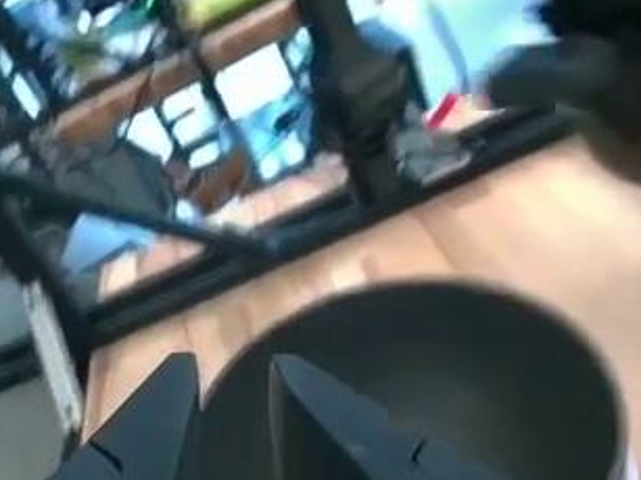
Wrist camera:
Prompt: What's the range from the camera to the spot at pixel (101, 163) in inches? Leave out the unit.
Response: 71.9

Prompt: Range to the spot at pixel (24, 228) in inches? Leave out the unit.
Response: 25.6

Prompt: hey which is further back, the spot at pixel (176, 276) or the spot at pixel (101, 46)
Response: spot at pixel (101, 46)

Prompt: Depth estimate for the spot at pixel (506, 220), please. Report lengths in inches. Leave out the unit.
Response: 25.6

